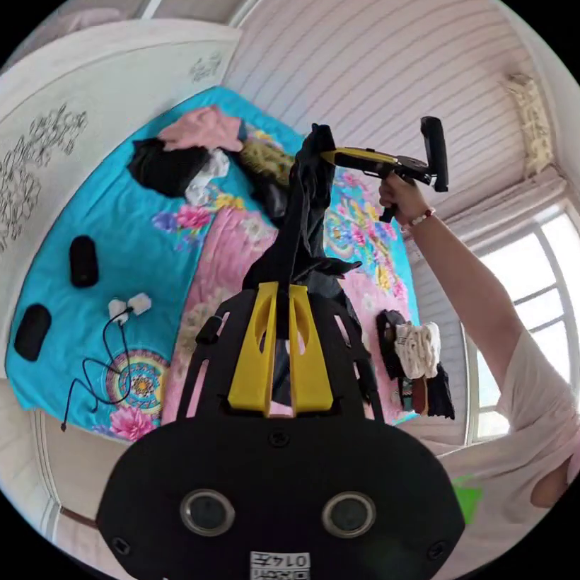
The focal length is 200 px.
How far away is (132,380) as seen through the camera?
0.354m

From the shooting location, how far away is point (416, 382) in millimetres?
1008

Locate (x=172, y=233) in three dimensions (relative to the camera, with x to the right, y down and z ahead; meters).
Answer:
(-0.357, -0.169, 0.529)

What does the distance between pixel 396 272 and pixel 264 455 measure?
172.0cm

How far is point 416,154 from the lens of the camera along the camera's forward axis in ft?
4.323

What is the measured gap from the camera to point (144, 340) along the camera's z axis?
0.404 metres

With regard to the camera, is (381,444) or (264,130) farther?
(264,130)

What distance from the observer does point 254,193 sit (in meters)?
0.791

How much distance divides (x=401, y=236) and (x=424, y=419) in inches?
75.76

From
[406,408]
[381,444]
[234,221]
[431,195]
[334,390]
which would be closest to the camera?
[381,444]

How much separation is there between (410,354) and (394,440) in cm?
110.5

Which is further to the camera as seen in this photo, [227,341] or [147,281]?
[147,281]

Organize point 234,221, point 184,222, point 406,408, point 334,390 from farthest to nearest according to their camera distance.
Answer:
point 406,408 > point 234,221 > point 184,222 > point 334,390

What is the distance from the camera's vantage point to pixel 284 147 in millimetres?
1059

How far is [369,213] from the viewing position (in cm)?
153.1

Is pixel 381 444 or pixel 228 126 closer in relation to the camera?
pixel 381 444

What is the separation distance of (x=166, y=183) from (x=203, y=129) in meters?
0.262

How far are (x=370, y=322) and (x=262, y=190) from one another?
2.831 ft

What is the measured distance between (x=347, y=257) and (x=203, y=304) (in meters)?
0.825

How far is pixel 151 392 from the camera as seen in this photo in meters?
0.373

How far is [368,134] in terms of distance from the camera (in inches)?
49.36

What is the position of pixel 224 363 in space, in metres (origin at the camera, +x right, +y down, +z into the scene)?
(-0.026, 0.029, 0.074)

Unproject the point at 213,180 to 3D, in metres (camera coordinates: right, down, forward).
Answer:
(-0.310, -0.439, 0.693)
